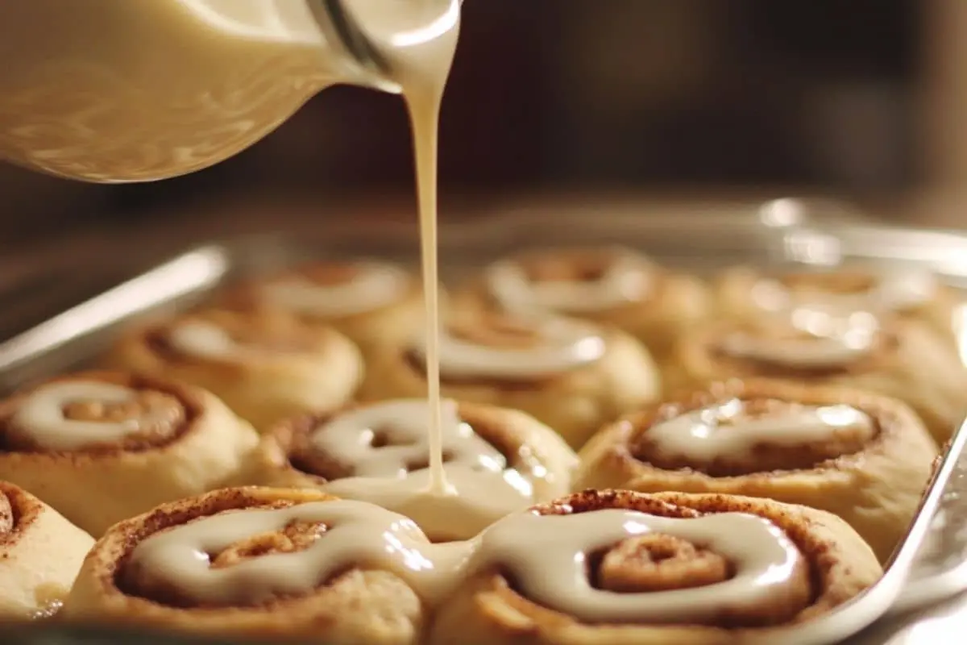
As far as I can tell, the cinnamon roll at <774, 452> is 17 in from the camera.
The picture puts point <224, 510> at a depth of 16 in.
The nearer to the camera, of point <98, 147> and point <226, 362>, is point <98, 147>.
